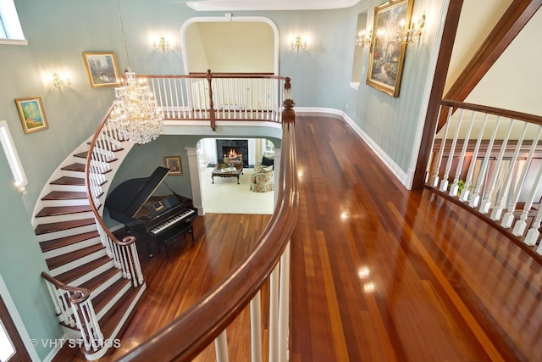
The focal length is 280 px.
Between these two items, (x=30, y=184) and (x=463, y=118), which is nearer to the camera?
(x=463, y=118)

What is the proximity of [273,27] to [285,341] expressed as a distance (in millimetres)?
7515

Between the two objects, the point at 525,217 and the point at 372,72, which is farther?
the point at 372,72

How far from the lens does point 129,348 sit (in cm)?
429

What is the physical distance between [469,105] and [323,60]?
17.3 ft

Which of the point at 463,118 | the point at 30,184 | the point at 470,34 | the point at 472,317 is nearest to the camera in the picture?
the point at 472,317

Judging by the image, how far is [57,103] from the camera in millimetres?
6047

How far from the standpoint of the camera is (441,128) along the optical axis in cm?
380

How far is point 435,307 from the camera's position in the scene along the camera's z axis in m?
1.63

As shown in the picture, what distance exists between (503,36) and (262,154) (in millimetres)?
11203

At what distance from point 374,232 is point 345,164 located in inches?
66.8

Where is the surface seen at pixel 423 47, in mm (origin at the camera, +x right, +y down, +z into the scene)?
(1584, -1387, 2932)

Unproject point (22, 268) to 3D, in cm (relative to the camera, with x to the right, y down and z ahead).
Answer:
(-318, 112, 362)

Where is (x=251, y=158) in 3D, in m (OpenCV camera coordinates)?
(-0.92, -1.06, 13.65)

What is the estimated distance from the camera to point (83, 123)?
22.2 ft

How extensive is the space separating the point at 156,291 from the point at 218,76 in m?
4.58

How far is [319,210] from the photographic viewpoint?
2.71 m

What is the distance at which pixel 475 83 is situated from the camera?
3.37 metres

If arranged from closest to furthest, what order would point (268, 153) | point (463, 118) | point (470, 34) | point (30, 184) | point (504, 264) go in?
point (504, 264)
point (470, 34)
point (463, 118)
point (30, 184)
point (268, 153)

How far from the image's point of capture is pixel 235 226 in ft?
26.1

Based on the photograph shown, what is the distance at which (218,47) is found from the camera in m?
9.79

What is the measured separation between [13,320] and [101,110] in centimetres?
517

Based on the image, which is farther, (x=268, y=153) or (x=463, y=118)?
(x=268, y=153)
